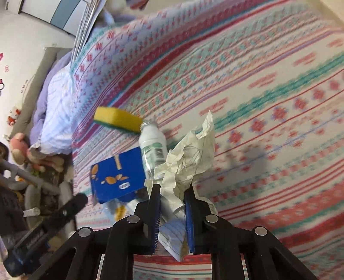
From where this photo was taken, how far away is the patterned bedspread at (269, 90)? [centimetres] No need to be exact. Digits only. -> 13
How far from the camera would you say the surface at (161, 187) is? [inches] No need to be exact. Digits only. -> 4
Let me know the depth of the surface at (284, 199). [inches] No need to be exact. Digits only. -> 4
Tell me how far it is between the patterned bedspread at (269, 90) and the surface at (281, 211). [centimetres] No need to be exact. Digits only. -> 13
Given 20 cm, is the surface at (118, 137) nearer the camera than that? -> No
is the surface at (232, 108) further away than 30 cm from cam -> No
